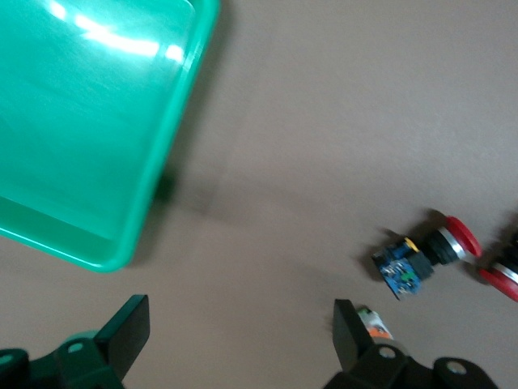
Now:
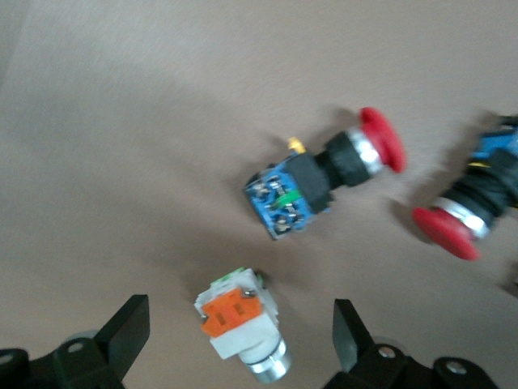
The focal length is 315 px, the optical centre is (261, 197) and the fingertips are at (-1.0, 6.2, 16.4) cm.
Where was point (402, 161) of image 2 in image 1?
[478, 249]
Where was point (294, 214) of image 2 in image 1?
[410, 284]
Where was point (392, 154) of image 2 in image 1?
[472, 246]
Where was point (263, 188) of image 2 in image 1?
[391, 270]
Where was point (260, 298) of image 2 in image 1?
[389, 334]
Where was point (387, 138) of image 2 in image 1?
[468, 237]
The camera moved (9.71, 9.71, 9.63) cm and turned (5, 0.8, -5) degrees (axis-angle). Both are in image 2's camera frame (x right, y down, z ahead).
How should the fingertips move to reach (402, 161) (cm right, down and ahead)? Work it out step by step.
Match in image 1: (478, 249)
Lens distortion: small
With the camera's turn undone = (478, 249) rotated by (-5, -0.8, 5) degrees = (469, 296)
Shift in y = 296 - 161 = 135 px
Pixels from centre = 296 - 197 = 99 px
Depth = (focal length · move down - pixels from centre · move ahead) / shift = (315 · 9.71 - 99 · 9.63) / 135 = (3058.65 - 953.37) / 135 = 2105.28 / 135 = 15.6 cm
Right of the camera = (x - centre x) · depth / focal length = (402 - 261) · 15.6 / 315 = 7.0 cm
Down from the camera = (y - centre y) · depth / focal length = (161 - 197) · 15.6 / 315 = -1.8 cm
From the fingertips = (right, down, depth) - fingertips = (7.0, -1.8, 15.6) - (-1.0, 6.2, 16.4) = (8.0, -8.0, -0.8) cm
Would the fingertips close on that exact spot? no
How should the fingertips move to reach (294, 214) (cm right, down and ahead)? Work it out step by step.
Match in image 1: (410, 284)
Lens distortion: small
With the camera's turn undone = (410, 284) rotated by (-5, -0.8, 5) degrees = (400, 327)
Shift in y = 327 - 214 = 113 px
Pixels from centre = 327 - 197 = 130 px
Depth = (focal length · move down - pixels from centre · move ahead) / shift = (315 · 9.71 - 130 · 9.63) / 113 = (3058.65 - 1251.9) / 113 = 1806.75 / 113 = 16.0 cm
Right of the camera = (x - centre x) · depth / focal length = (294 - 261) · 16.0 / 315 = 1.7 cm
Down from the camera = (y - centre y) · depth / focal length = (214 - 197) · 16.0 / 315 = 0.9 cm
From the fingertips = (right, down, depth) - fingertips = (1.7, 0.9, 16.0) - (-1.0, 6.2, 16.4) = (2.7, -5.3, -0.4) cm
Would the fingertips close on that exact spot? no
